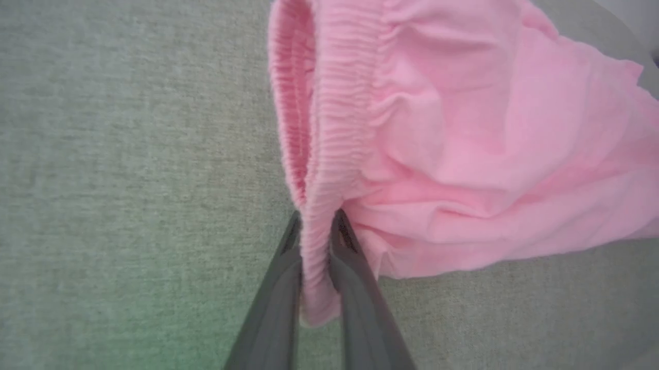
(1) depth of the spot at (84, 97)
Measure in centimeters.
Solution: 8.5cm
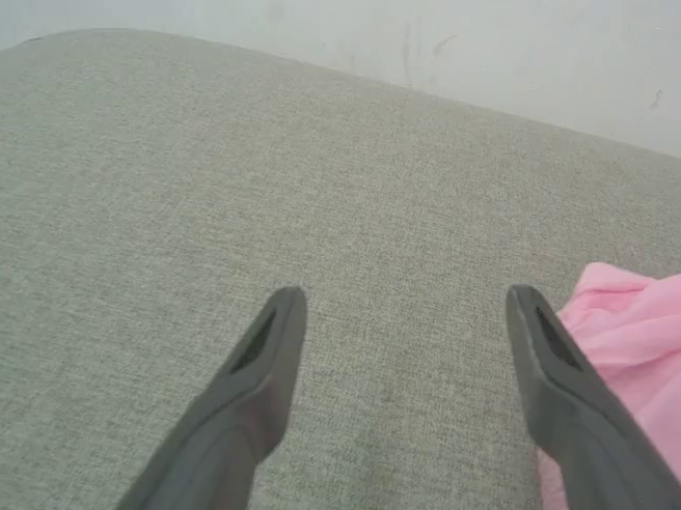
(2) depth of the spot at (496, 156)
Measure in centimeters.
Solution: 30.3cm
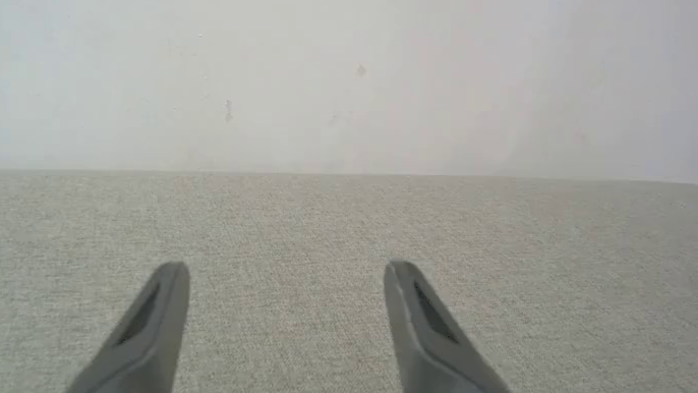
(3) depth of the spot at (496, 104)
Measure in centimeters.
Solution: 55.3cm
